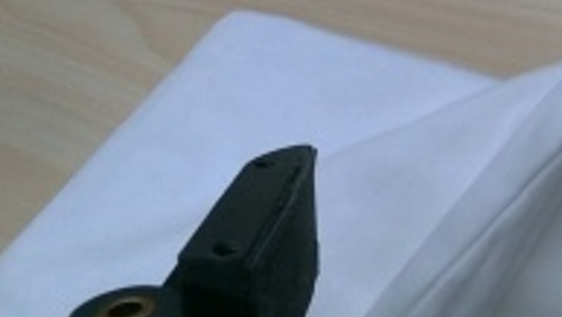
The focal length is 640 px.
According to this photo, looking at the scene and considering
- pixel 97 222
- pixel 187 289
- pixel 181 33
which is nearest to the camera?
pixel 187 289

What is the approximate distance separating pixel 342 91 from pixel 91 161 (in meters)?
0.082

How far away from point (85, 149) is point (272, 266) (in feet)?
0.505

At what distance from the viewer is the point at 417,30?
20.4cm

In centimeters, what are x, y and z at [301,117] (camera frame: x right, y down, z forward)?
(0.7, -1.3, 19.8)

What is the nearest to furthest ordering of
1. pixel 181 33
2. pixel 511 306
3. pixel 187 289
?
pixel 187 289 → pixel 511 306 → pixel 181 33

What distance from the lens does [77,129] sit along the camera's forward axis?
226 mm

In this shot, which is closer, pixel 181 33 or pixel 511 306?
pixel 511 306

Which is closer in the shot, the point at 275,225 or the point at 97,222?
the point at 275,225

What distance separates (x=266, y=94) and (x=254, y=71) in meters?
0.012

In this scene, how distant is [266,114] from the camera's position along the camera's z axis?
0.667ft

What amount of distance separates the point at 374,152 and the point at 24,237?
0.350 ft

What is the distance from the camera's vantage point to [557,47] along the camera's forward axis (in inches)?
7.10

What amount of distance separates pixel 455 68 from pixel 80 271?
4.85 inches

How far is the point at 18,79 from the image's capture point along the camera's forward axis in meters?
0.252

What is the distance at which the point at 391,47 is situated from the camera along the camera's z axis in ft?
0.664

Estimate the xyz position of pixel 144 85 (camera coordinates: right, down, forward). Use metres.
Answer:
(-0.045, -0.025, 0.230)

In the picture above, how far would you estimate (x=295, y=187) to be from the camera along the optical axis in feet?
0.298

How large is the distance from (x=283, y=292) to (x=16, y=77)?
7.89 inches

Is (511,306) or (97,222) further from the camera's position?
(97,222)

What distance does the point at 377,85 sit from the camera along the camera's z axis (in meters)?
0.195

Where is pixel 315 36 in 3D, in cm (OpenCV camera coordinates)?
(1.2, -4.1, 21.6)

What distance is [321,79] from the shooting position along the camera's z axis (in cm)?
20.5
